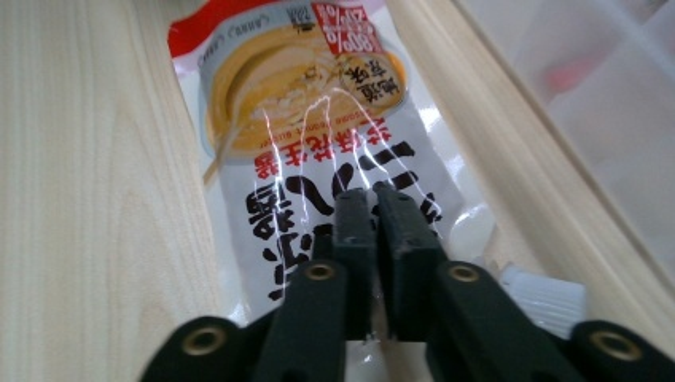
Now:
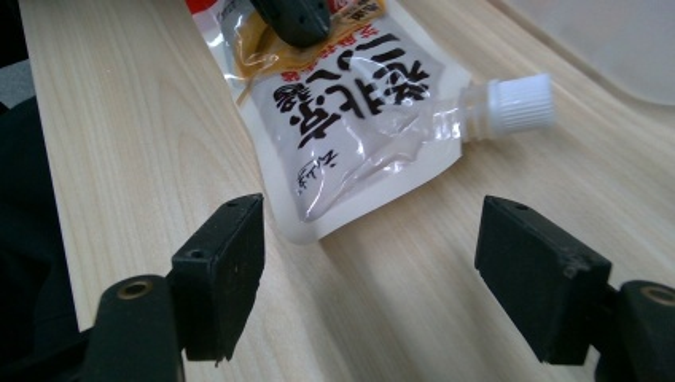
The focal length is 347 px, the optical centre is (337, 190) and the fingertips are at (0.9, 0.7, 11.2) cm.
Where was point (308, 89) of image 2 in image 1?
[289, 207]
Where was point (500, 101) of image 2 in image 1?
[517, 295]
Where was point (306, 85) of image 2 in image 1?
[286, 193]
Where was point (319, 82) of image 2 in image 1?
[306, 205]
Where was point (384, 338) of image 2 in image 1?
out of view
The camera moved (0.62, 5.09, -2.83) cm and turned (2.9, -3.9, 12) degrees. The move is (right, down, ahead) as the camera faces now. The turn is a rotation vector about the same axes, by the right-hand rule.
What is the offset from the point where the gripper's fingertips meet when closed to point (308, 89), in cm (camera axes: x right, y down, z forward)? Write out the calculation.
Same point in image 1: (289, 207)
Lens distortion: small
Without the rotation = (289, 207) rotated by (-2.9, 3.9, -12) degrees = (319, 232)
Shift in y = 232 − 89 = 143 px
Pixels from centre = 232 − 190 = 42 px
Depth = (focal length × move down − pixels from centre × move ahead) / shift = (347 × 5.09 − 42 × (-2.83)) / 143 = (1766.23 − (-118.86)) / 143 = 1885.09 / 143 = 13.2 cm
Right of the camera = (x − centre x) × depth / focal length = (308 − 337) × 13.2 / 347 = -1.1 cm
Down from the camera = (y − centre y) × depth / focal length = (89 − 190) × 13.2 / 347 = -3.8 cm
Offset = (right, down, depth) − fingertips = (-1.1, -3.8, 13.2) − (0.9, 0.7, 11.2) = (-2.0, -4.5, 2.0) cm
If I closed now, would that point be between the fingertips? no
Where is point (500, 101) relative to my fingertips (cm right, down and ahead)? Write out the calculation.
Same point in image 1: (517, 295)
Lens distortion: small
Without the rotation = (517, 295) rotated by (-2.9, 3.9, -12) degrees = (572, 274)
Shift in y = 274 − 101 = 173 px
Pixels from centre = 274 − 190 = 84 px
Depth = (focal length × move down − pixels from centre × move ahead) / shift = (347 × 5.09 − 84 × (-2.83)) / 173 = (1766.23 − (-237.72)) / 173 = 2003.95 / 173 = 11.6 cm
Right of the camera = (x − centre x) × depth / focal length = (500 − 337) × 11.6 / 347 = 5.4 cm
Down from the camera = (y − centre y) × depth / focal length = (101 − 190) × 11.6 / 347 = -3.0 cm
Offset = (right, down, depth) − fingertips = (5.4, -3.0, 11.6) − (0.9, 0.7, 11.2) = (4.5, -3.7, 0.4) cm
If I closed now, would that point be between the fingertips? no
